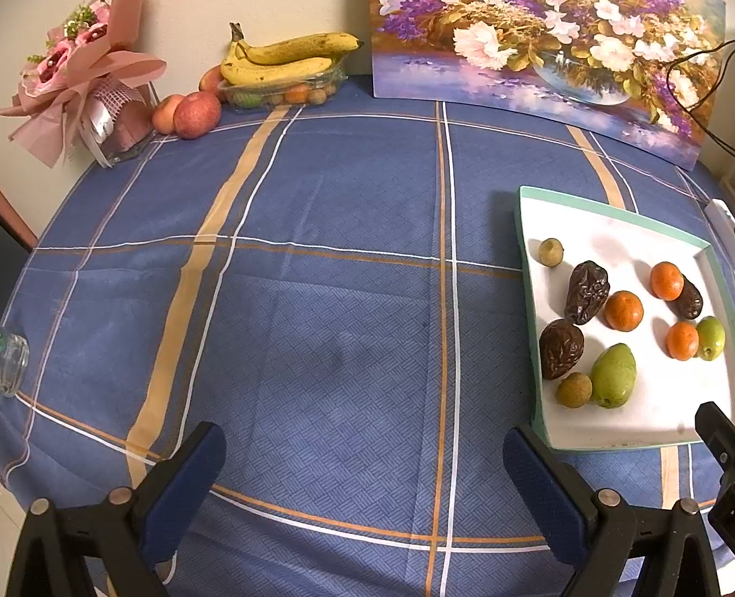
Prompt: Pixel (206, 222) and the green pear-shaped fruit near (613, 375): distance?
[A] 0.79 m
[B] 0.39 m
[C] 0.19 m
[D] 1.63 m
Response: [B]

Prompt: Using depth, how far is pixel (175, 293) from pixel (564, 124)?
[A] 0.29 m
[B] 0.56 m
Response: [B]

Prompt: Not the pixel distance, the real one: how far is pixel (234, 433) from pixel (254, 361)?
[A] 0.02 m
[B] 0.06 m
[C] 0.04 m
[D] 0.01 m
Response: [B]

Prompt: How far into the scene is the green pear-shaped fruit near (613, 375), counting from the camera?
[A] 0.18 m
[B] 0.29 m
[C] 0.46 m
Response: [A]

Prompt: Camera-to-pixel (564, 124) range?
[A] 0.40 m
[B] 0.75 m
Response: [A]

Prompt: what is distance of pixel (216, 199) to the camera
[A] 0.10 m
[B] 0.33 m
[C] 0.18 m
[D] 0.61 m
Response: [B]

Prompt: how far away is pixel (254, 361) from the camera in this shot
[A] 0.48 m
[B] 0.12 m
[C] 0.24 m
Response: [C]

